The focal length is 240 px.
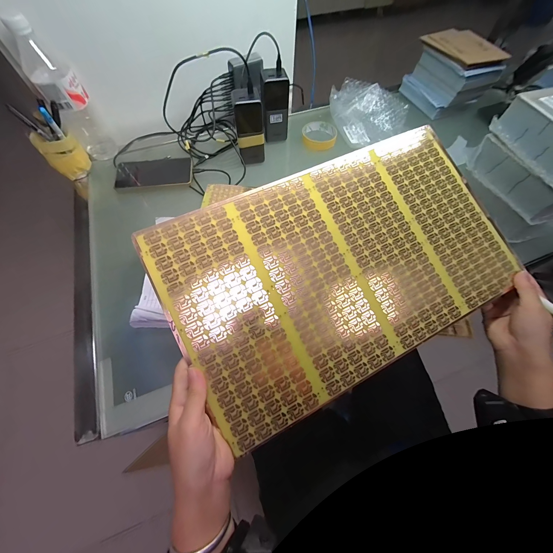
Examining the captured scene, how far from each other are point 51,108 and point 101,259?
281 millimetres

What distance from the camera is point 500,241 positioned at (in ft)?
1.149

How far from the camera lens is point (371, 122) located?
1.860 ft

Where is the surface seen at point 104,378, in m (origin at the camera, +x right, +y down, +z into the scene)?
(-0.247, 0.146, 0.340)

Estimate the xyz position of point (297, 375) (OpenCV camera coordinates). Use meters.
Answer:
(0.025, 0.118, 0.282)

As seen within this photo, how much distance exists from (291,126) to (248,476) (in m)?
0.849

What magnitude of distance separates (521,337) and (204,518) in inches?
16.99

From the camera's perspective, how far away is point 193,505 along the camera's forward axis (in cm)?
21.3

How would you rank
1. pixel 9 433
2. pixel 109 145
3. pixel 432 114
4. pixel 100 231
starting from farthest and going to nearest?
pixel 9 433 → pixel 432 114 → pixel 109 145 → pixel 100 231

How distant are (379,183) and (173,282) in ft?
1.032

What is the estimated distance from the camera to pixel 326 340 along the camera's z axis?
29.5 cm

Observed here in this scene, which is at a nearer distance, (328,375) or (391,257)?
(328,375)

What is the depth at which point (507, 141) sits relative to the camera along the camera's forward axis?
1.243 ft

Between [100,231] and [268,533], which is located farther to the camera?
[100,231]

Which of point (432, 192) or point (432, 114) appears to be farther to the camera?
point (432, 114)

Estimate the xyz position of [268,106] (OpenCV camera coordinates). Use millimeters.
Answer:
(-17, -355, 494)

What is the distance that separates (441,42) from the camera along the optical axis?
55.2cm

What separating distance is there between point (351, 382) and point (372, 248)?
176mm

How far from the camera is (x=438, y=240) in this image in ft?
1.121

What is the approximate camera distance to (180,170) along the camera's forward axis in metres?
0.653

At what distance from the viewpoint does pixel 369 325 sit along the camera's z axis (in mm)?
306

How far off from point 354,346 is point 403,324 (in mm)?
75

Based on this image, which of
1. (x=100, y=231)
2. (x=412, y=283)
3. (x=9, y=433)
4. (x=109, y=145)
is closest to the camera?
(x=412, y=283)
